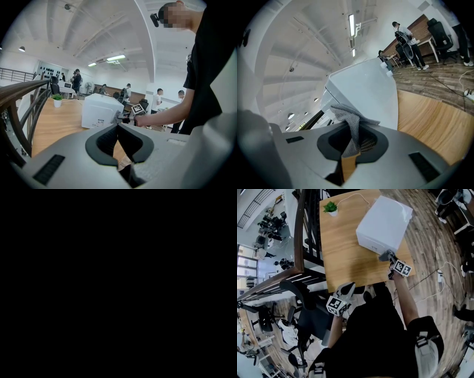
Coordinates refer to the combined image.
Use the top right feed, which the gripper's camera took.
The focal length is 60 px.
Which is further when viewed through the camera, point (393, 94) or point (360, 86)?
point (393, 94)

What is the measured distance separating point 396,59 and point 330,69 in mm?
5840

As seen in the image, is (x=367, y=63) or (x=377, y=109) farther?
(x=367, y=63)

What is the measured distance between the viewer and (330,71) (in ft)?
17.62

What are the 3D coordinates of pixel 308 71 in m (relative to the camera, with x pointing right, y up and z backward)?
(-3.302, 1.634, -3.131)

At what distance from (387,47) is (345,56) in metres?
3.73

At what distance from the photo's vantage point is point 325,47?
2127 mm

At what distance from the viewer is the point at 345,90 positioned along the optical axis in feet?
0.32

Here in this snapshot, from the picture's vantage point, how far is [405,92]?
0.27 meters

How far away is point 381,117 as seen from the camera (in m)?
0.12

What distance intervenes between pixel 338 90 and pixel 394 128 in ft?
0.67

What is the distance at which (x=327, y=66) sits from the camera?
446.2 centimetres

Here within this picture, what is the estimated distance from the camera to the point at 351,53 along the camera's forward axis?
486.5 centimetres

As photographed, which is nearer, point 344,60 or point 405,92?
point 405,92

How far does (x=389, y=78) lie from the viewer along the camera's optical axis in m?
0.33

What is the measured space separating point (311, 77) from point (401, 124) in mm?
5729

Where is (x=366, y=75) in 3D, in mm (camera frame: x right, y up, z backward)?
(30, 48, -141)
